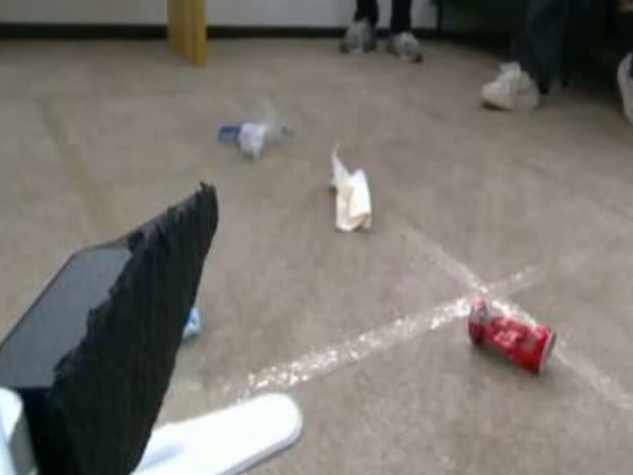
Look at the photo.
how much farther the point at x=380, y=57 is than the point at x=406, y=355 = 1.85 meters.
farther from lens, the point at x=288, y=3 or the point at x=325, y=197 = The point at x=288, y=3.
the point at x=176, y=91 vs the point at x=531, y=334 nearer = The point at x=531, y=334.
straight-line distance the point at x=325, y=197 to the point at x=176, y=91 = 0.84 meters.
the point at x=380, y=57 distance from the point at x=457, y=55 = 0.53 meters.
